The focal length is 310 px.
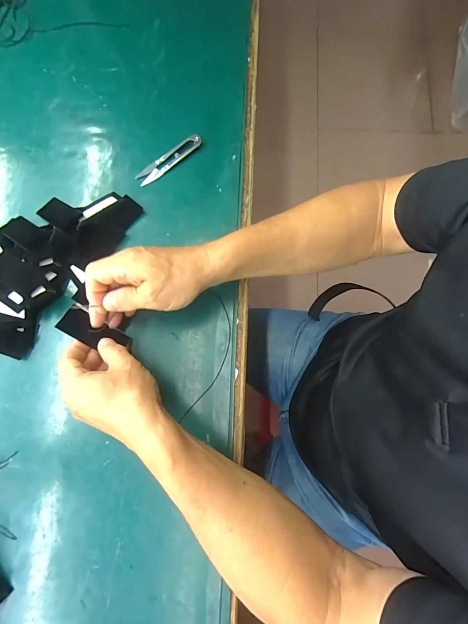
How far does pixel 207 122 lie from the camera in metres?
0.45

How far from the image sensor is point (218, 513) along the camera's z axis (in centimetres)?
26.0

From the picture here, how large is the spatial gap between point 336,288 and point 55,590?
1.853 feet

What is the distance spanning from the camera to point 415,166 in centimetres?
142.9

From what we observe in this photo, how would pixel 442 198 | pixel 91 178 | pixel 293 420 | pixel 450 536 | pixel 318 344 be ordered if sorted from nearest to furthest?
1. pixel 450 536
2. pixel 442 198
3. pixel 91 178
4. pixel 293 420
5. pixel 318 344

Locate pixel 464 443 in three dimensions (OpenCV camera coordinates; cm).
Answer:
(14.5, 8.3, 19.7)

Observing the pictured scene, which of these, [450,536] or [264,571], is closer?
[450,536]

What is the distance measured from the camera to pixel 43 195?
0.42 m

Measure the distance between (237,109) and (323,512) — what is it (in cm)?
61.9

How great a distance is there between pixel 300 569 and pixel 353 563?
0.179 ft

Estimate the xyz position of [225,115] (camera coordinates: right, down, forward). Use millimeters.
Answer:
(-12, -287, 455)

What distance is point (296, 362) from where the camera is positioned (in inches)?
22.40

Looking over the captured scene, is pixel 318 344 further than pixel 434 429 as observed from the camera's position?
Yes

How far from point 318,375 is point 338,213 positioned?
0.24 m

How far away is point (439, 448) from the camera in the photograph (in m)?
0.21

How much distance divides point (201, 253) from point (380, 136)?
1.41 meters

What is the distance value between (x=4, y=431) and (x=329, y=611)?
366mm

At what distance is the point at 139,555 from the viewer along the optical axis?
32.9 cm

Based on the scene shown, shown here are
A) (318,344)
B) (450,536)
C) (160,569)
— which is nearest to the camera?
(450,536)

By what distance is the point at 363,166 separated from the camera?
55.81 inches

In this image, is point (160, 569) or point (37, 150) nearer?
point (160, 569)

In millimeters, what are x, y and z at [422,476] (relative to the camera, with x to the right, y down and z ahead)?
(135, 118, 224)

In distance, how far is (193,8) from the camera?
1.763 ft
